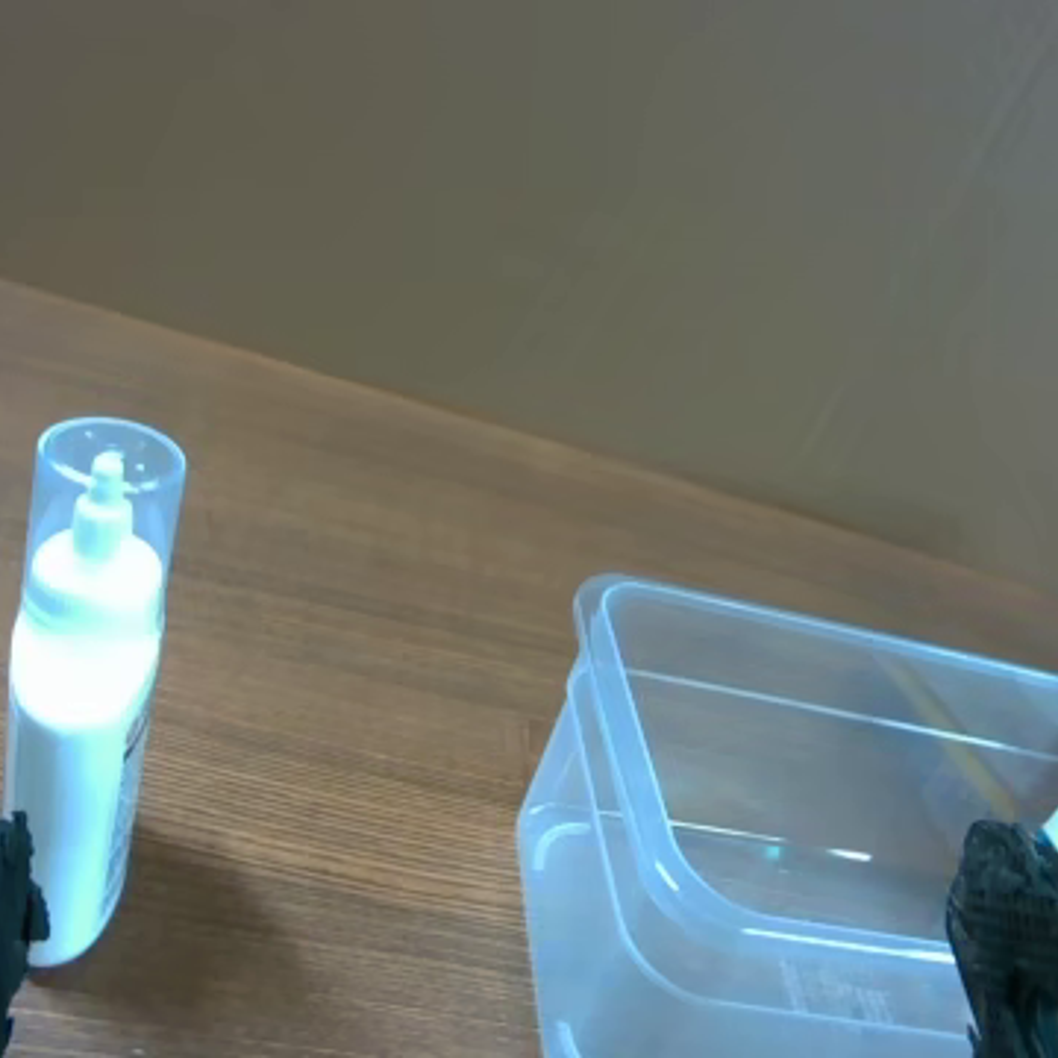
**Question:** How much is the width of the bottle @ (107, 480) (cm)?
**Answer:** Roughly 2.8 cm.

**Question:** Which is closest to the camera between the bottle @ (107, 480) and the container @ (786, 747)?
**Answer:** The bottle is closer.

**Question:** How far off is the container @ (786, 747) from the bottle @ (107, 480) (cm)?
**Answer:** My estimate is 25.2 cm.

